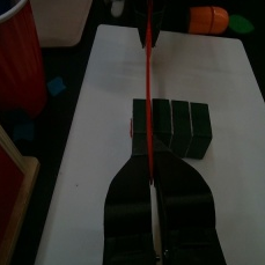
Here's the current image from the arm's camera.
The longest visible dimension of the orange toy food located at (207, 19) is eight centimetres.
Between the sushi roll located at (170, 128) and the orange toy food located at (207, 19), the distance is twenty-three centimetres.
